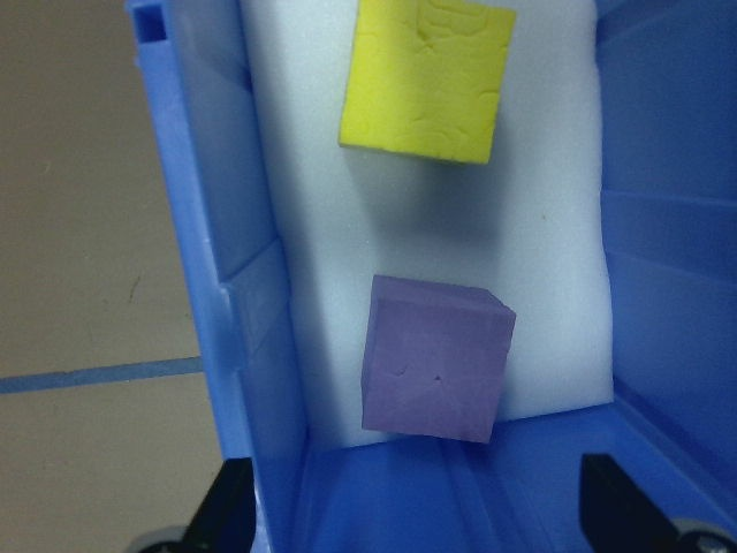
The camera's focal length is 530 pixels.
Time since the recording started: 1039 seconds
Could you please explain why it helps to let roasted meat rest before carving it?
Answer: Resting lets the juices settle back through the meat, so less of them runs out when it is cut.
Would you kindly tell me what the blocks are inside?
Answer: A blue plastic bin
Which is more close to camera, the surface at (29, 219) or the yellow block at (426, 75)?
Answer: The yellow block at (426, 75)
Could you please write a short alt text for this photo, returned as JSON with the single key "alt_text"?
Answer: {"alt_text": "A yellow block and a purple block in a blue plastic bin with a white lining, seen from above."}
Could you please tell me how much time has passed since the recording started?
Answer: 1039 seconds
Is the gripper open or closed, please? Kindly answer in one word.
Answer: Open
